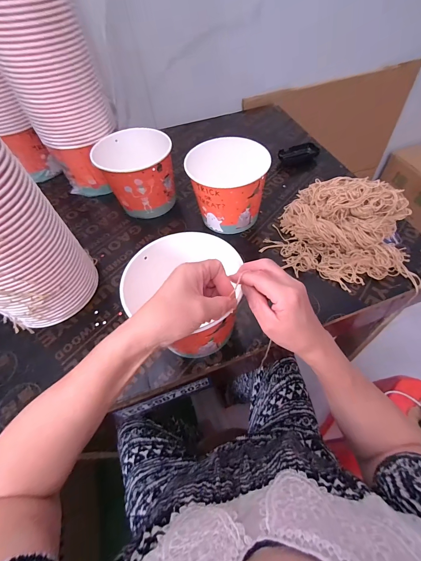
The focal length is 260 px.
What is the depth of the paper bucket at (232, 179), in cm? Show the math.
Endpoints: (227, 136), (227, 234)
Real size ≈ 20.7 cm
Size in the image = 234 - 136 = 98 px
Distance from the camera = focal length * real size / size in the image = 260 * 20.7 / 98 = 54.9 cm
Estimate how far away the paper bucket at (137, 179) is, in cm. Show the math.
Endpoints: (132, 128), (132, 217)
Real size ≈ 20.4 cm
Size in the image = 217 - 128 = 89 px
Distance from the camera = focal length * real size / size in the image = 260 * 20.4 / 89 = 59.6 cm
